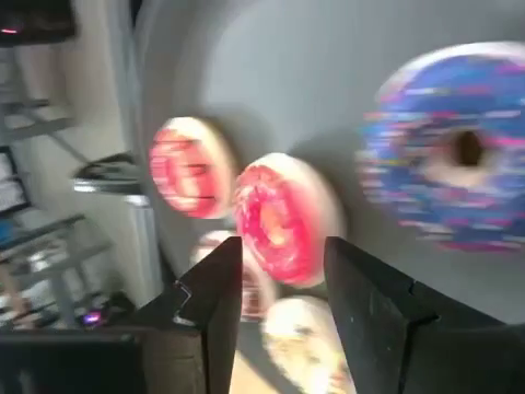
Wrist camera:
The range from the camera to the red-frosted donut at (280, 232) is five inches.
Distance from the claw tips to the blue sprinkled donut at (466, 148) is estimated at two inches.
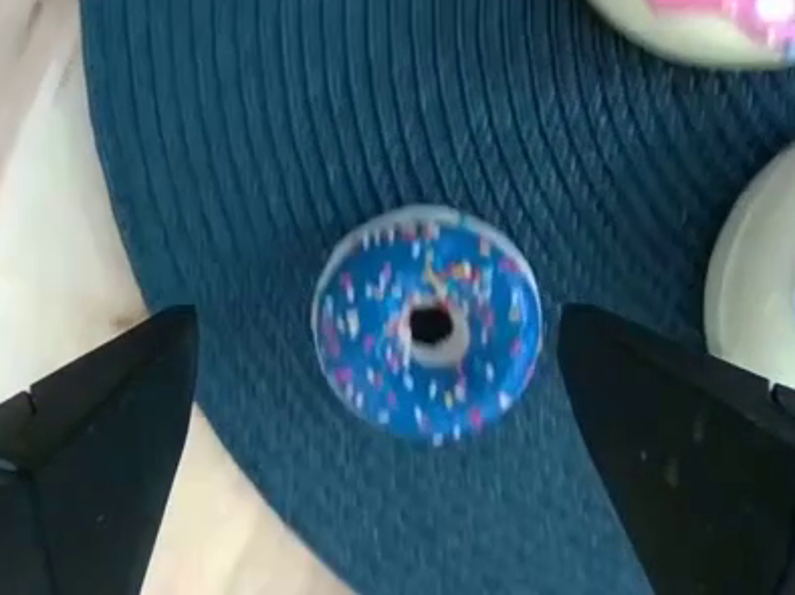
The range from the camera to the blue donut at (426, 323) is six inches.
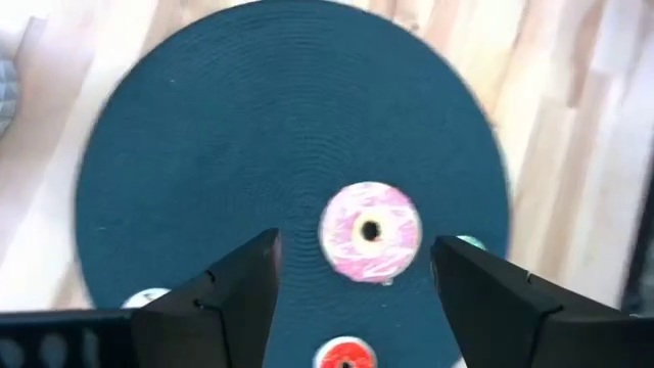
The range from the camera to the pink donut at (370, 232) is eleven inches.
